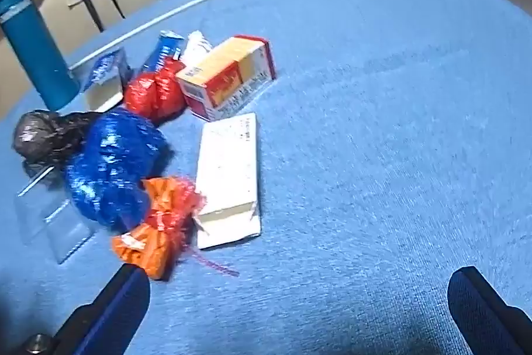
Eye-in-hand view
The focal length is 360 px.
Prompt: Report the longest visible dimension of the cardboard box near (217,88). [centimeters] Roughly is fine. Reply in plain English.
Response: The overall length of the cardboard box near (217,88) works out to 9 cm.

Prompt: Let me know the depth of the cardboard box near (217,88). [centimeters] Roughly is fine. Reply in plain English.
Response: The cardboard box near (217,88) has a depth from the camera of 30 cm.

